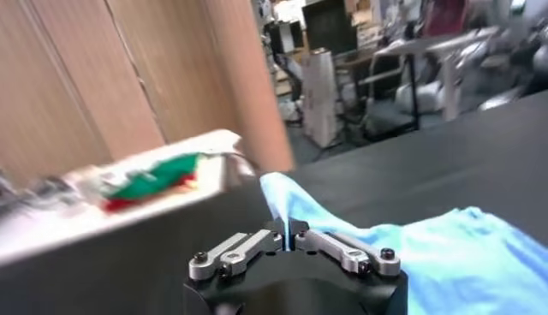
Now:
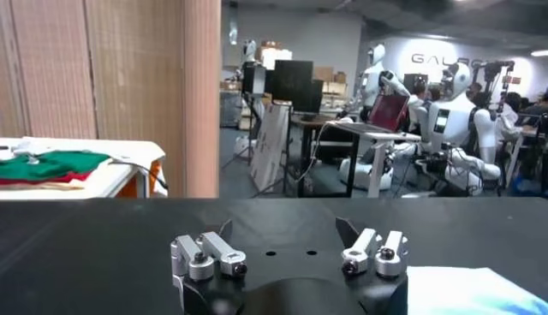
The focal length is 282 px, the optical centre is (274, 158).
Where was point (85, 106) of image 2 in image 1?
[147, 118]
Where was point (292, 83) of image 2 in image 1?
[328, 25]
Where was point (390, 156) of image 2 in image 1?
[457, 65]
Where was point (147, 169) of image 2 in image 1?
[237, 154]
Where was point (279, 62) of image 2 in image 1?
[307, 9]
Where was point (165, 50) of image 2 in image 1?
[196, 38]
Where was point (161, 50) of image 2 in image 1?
[192, 39]
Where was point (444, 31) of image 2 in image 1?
out of view
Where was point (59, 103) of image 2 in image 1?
[125, 123]
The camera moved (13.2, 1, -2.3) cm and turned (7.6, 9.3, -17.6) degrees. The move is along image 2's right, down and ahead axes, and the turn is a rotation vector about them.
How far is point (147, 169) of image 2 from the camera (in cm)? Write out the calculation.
Match in image 1: (237, 154)
Lens distortion: small
Corrected for the turn = (237, 154) rotated by (-7.6, -9.3, 17.6) degrees = (187, 173)
Shift in x = 187 - 147 = 40 px
Pixels from centre = 187 - 274 = -87 px
Depth = (focal length × move right - pixels from centre × move ahead) / shift = (282 × 13.2 - (-87) × (-2.3)) / 40 = (3722.4 - 200.1) / 40 = 3522.3 / 40 = 88.1 cm
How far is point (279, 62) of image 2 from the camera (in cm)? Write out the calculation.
Match in image 1: (307, 9)
Lens distortion: small
Corrected for the turn = (307, 9) rotated by (-7.6, -9.3, 17.6) degrees = (296, 64)
Shift in x = 296 - 279 = 17 px
Pixels from centre = 296 - 274 = 22 px
Depth = (focal length × move right - pixels from centre × move ahead) / shift = (282 × 13.2 - 22 × (-2.3)) / 17 = (3722.4 - (-50.6)) / 17 = 3773 / 17 = 221.9 cm
